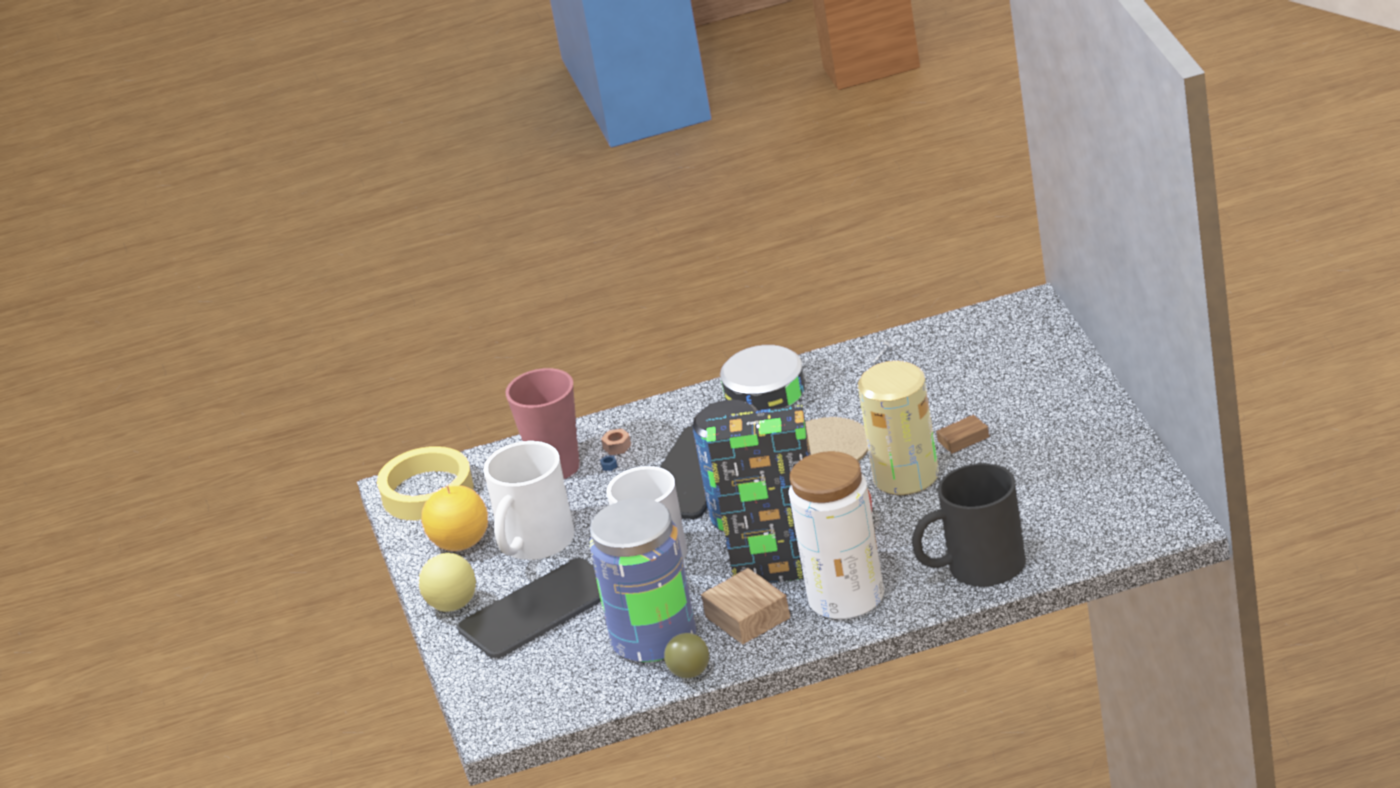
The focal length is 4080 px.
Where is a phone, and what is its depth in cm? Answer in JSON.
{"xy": [533, 609], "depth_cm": 398.3}
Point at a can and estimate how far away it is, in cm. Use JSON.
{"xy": [898, 427], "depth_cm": 400.9}
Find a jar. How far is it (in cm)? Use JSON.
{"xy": [835, 535], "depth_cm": 384.3}
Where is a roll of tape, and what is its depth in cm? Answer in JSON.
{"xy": [416, 467], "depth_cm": 421.9}
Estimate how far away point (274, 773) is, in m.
5.19
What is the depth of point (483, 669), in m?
3.93
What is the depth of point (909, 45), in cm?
639.9
